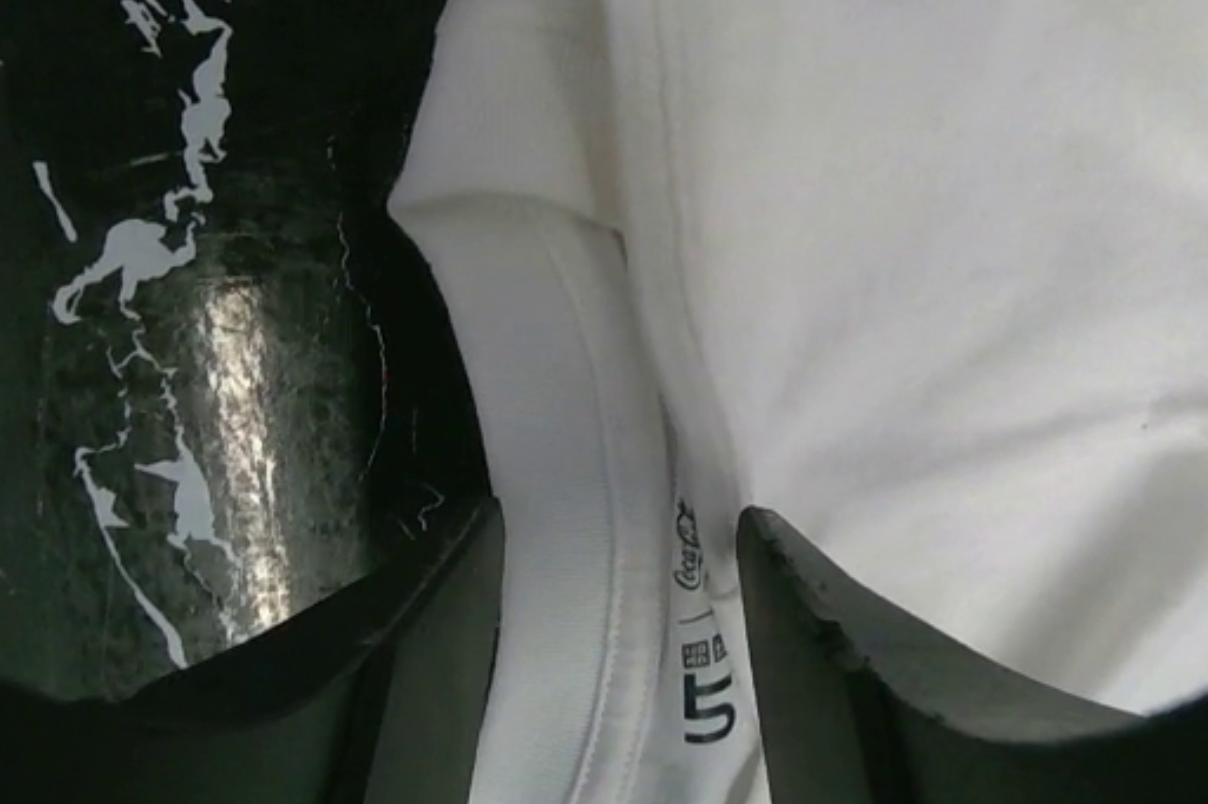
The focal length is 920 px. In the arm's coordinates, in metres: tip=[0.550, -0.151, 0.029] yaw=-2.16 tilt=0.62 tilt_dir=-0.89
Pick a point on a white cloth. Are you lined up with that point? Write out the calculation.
White cloth: pixel (940, 163)
Where the gripper would land if it went straight down: (618, 525)
Gap right in the image ≈ 0.050 m
Gap up in the image ≈ 0.058 m
Image right, in the arm's axes = (cos(yaw), sin(yaw)) = (cos(-2.16), sin(-2.16)) = (-0.556, -0.831)
Image up, in the arm's axes = (-sin(yaw), cos(yaw)) = (0.831, -0.556)
Move = gap right × image right + gap up × image up = 0.050 × (-0.556, -0.831) + 0.058 × (0.831, -0.556) = (0.020, -0.074) m
New position = tip + move = (0.550, -0.151) + (0.020, -0.074) = (0.570, -0.225) m
Length of the move = √(0.020² + (-0.074)²) = 0.077 m
Lined up (within 0.02 m)? 0.077 ≥ 0.02, so no
